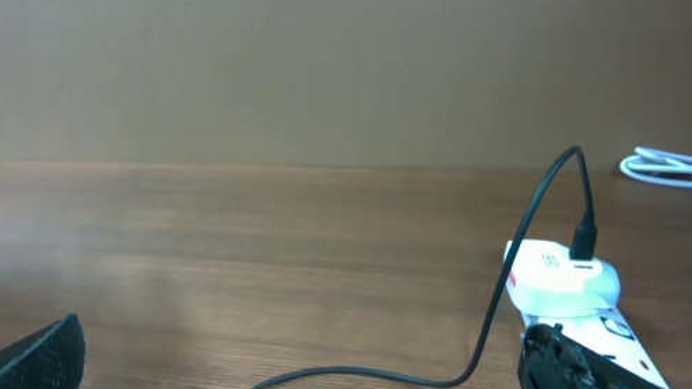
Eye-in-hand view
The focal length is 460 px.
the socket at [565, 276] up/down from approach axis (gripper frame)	Down by 0.12 m.
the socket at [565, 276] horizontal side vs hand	Right.
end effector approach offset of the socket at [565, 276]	0.19 m.
